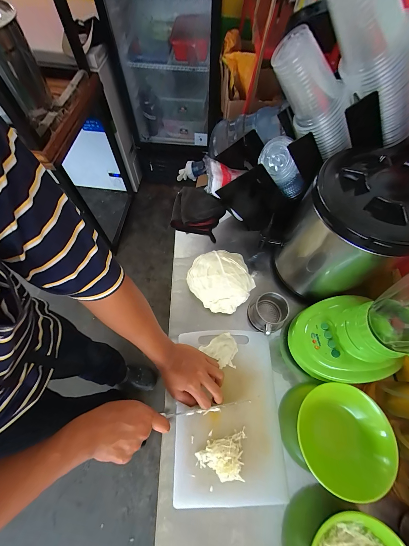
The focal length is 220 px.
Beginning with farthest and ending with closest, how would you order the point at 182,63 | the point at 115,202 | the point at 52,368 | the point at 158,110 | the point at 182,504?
1. the point at 115,202
2. the point at 158,110
3. the point at 182,63
4. the point at 52,368
5. the point at 182,504

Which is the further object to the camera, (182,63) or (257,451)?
(182,63)

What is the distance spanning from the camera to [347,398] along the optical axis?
0.430 meters

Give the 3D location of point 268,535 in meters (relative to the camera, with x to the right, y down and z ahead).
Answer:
(0.109, 0.447, 0.379)

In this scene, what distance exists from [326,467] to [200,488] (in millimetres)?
231

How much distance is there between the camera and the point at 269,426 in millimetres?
434

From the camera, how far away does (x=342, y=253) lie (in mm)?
452

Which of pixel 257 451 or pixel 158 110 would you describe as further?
pixel 158 110

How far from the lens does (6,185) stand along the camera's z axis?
0.196 metres

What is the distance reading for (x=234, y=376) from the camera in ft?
1.566

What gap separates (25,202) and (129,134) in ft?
4.815

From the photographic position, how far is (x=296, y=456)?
463mm

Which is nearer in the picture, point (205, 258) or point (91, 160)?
point (205, 258)

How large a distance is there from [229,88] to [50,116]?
719 mm

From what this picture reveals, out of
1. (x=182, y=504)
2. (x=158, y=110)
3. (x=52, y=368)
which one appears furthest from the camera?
(x=158, y=110)

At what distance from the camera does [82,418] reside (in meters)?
0.350

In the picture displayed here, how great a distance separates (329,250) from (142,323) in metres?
0.410

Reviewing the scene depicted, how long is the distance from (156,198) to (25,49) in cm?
98.9

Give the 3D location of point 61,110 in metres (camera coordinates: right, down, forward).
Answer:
(-0.547, -0.620, 0.848)

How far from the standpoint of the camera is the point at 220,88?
42.91 inches

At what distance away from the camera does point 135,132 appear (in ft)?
4.588

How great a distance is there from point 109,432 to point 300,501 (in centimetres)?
44.4

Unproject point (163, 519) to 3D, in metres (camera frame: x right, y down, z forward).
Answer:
(-0.072, 0.434, 0.392)
